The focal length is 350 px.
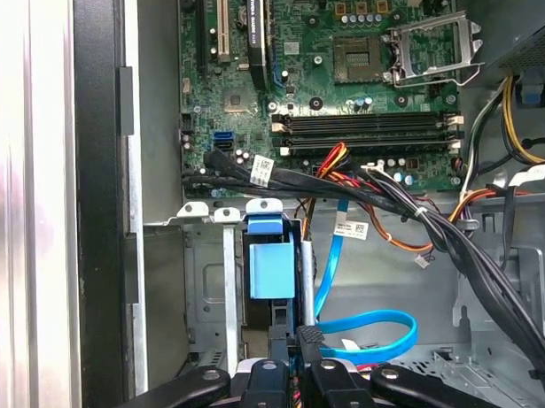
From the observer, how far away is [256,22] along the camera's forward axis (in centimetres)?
24.5

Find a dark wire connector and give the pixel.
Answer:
(508, 193)

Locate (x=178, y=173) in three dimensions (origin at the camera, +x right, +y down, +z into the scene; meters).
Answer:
(-0.081, -0.026, 0.302)

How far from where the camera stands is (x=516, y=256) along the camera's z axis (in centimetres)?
30.6

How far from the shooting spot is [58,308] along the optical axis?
1.071ft

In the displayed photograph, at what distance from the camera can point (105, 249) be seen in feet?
0.498

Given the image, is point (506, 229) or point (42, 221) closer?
point (506, 229)

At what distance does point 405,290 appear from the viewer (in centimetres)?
32.0

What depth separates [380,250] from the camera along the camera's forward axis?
322 mm

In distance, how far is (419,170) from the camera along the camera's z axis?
0.306m

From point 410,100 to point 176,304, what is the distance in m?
0.266

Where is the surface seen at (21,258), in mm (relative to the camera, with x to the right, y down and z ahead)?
(-239, 52, 330)

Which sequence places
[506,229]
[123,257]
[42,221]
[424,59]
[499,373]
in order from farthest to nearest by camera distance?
[42,221], [424,59], [499,373], [506,229], [123,257]

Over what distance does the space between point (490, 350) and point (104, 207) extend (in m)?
0.303

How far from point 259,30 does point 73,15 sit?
0.125 metres

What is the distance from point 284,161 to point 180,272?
0.133m

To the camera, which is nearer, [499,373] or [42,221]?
[499,373]

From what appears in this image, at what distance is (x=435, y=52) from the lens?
308 mm

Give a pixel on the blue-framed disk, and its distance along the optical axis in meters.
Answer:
[273, 271], 0.167 meters
